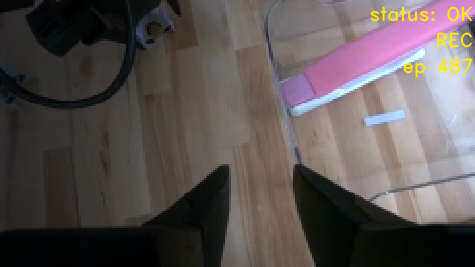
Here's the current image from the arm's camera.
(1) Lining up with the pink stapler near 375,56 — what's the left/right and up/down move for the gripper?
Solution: 10.8 cm to the right, 4.5 cm up
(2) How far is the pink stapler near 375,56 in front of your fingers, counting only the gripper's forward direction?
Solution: 12.8 cm
